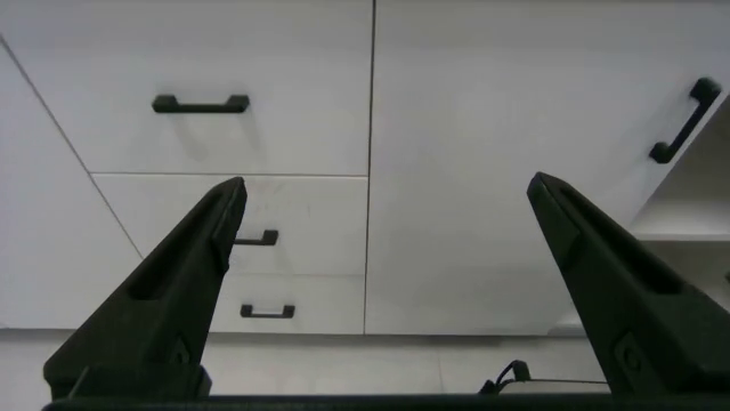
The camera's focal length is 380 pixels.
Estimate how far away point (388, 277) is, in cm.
63.7
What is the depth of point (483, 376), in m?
0.819
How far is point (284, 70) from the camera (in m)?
0.384
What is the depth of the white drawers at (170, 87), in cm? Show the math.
Actual span ≈ 35.9 cm
Endpoints: (35, 87), (366, 87)
Span in pixels = 366 − 35 = 331 px
Distance = focal length × actual span / span in pixels = 380 × 35.9 / 331 = 41.2 cm
